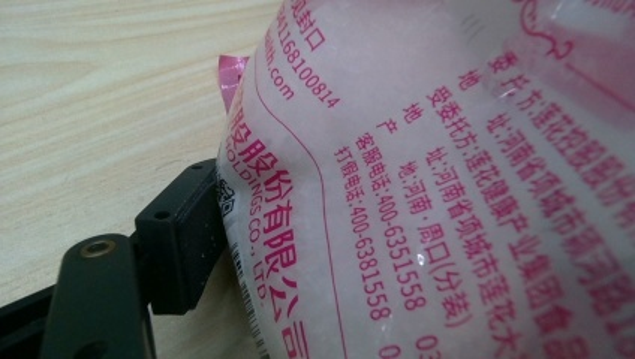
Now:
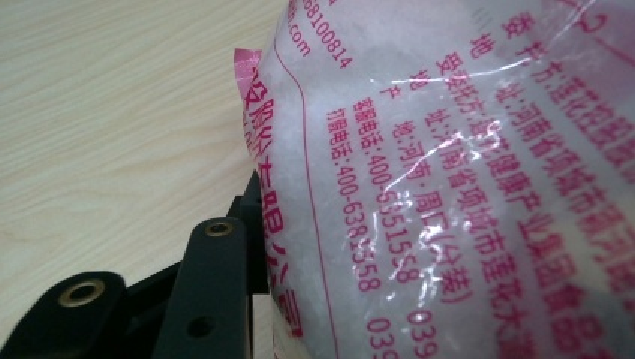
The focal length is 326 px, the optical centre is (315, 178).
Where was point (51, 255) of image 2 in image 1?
out of view
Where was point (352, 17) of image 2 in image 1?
moved
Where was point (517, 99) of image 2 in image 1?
moved
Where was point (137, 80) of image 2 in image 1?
out of view
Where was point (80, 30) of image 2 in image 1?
out of view
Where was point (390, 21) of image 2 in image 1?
moved
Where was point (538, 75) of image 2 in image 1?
moved
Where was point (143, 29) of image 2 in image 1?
out of view
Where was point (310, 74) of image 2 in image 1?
moved
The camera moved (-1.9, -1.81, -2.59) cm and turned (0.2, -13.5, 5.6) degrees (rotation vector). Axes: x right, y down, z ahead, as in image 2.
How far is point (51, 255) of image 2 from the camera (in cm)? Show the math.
Match in image 1: out of view, so can't triangulate
Depth ≈ 14.9 cm
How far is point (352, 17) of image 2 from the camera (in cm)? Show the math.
Match in image 1: it moved, so can't triangulate
Depth ≈ 8.1 cm
